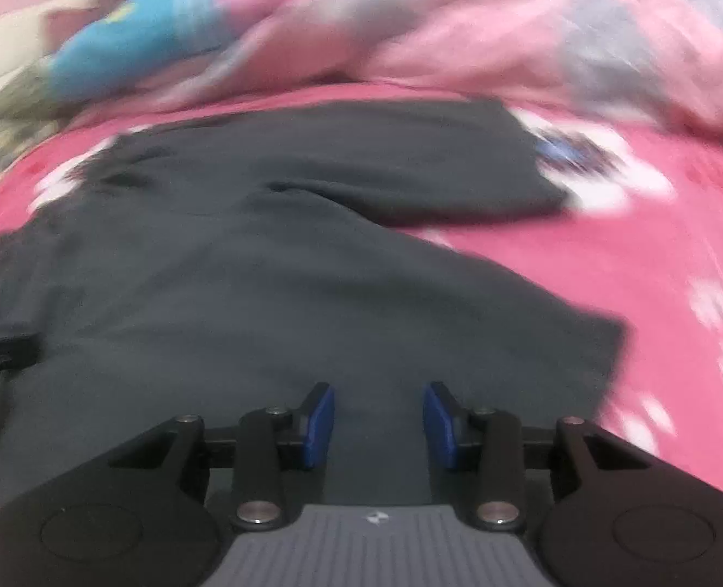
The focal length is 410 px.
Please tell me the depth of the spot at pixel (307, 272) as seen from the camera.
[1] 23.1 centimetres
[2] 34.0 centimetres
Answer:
1
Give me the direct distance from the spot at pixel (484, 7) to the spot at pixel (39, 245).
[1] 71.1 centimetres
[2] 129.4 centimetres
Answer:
1
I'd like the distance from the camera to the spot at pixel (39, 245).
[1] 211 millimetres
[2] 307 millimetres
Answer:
2
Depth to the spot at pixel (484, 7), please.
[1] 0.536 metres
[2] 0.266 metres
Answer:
1
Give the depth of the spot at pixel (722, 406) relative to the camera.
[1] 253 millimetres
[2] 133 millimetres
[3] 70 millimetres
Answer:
2
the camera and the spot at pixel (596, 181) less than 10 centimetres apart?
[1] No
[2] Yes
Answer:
1
